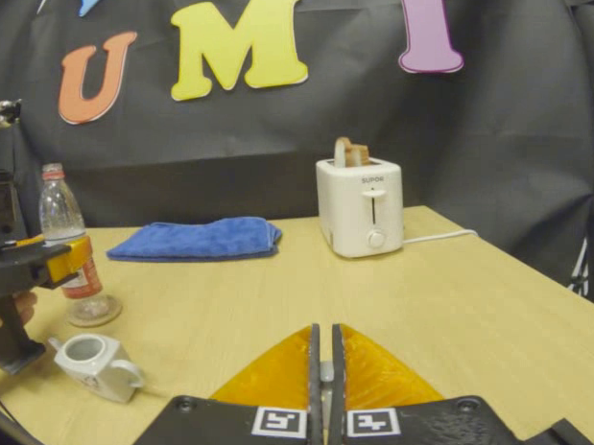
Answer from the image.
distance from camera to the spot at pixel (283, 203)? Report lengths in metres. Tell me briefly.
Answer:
Seen from the camera, the spot at pixel (283, 203) lies at a depth of 0.774m.
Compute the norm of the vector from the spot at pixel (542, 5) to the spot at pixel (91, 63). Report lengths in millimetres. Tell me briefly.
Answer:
From the spot at pixel (542, 5) to the spot at pixel (91, 63) it is 1321mm.
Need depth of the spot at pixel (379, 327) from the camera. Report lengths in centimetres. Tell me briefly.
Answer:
In this image, the depth of the spot at pixel (379, 327) is roughly 32.1cm.
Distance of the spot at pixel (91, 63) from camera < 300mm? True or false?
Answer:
False.
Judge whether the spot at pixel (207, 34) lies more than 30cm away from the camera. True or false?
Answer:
True.
